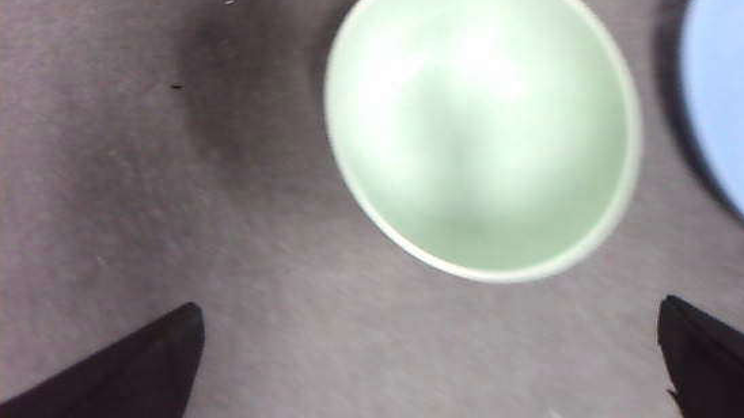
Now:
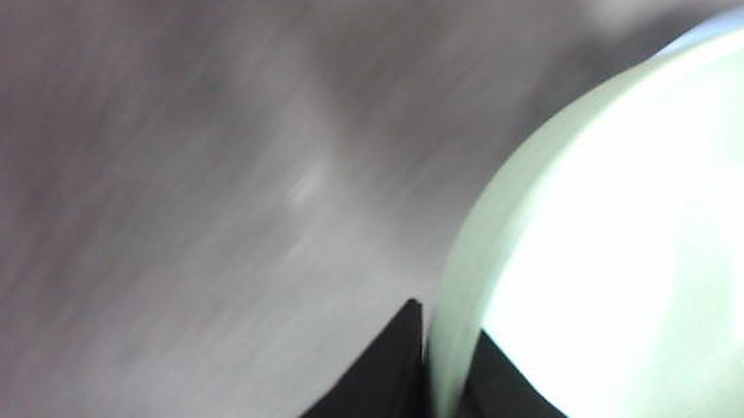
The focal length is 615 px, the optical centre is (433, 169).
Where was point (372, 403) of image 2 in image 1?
on the gripper
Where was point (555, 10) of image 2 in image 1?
out of view
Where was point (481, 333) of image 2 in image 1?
on the gripper
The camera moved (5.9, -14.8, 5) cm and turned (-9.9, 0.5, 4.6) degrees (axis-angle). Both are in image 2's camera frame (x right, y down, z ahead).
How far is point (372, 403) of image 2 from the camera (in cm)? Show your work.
In image 1: it moves with the camera, so can't triangulate
Estimated depth ≈ 8.3 cm
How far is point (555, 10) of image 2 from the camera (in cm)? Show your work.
In image 1: out of view, so can't triangulate
Estimated depth ≈ 28.7 cm
